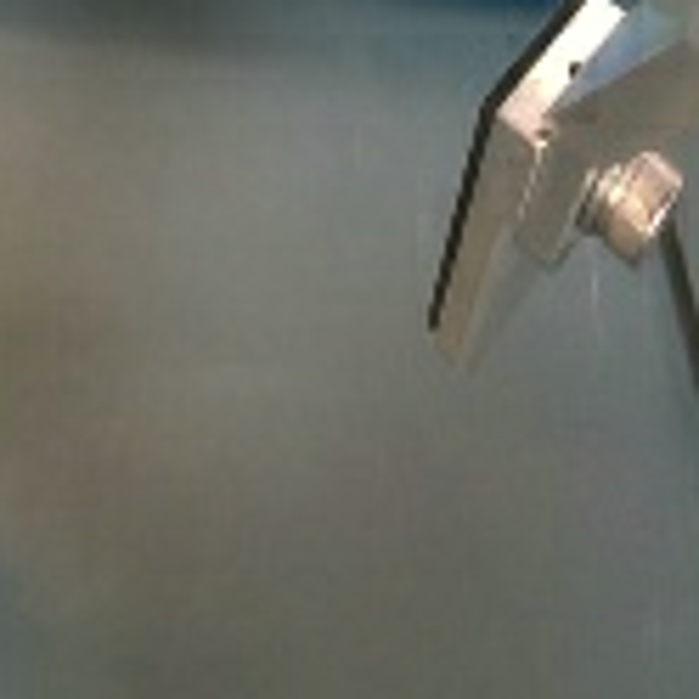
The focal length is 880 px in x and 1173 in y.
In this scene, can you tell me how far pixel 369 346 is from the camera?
9.75 inches

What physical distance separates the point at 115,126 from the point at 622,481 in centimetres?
16.1

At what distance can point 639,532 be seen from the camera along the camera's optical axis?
0.26 m

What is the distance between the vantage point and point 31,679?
7.48 inches

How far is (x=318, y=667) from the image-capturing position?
8.36 inches

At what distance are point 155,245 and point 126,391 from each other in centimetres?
3.4

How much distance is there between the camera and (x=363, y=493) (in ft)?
0.76

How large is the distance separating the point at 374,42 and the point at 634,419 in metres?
0.12

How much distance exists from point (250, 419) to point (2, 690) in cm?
7.7

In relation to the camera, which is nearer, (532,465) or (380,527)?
(380,527)

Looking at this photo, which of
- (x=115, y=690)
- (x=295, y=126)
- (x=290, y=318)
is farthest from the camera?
(x=295, y=126)

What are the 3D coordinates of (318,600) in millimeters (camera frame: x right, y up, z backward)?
(-8, -45, -218)

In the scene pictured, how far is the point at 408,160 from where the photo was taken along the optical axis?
0.903 feet

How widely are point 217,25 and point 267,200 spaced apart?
0.05 metres

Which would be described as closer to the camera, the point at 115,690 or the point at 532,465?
the point at 115,690

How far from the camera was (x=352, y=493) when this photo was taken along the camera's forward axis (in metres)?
0.23

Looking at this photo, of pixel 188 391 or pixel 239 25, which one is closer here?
pixel 188 391

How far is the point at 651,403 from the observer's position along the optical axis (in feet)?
0.89

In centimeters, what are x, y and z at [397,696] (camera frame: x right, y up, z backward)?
(1.1, -6.1, -21.6)

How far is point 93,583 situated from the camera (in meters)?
0.20

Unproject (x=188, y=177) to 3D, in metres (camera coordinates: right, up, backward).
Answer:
(-0.046, 0.037, -0.248)

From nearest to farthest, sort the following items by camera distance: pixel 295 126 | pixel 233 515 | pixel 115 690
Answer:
pixel 115 690 < pixel 233 515 < pixel 295 126
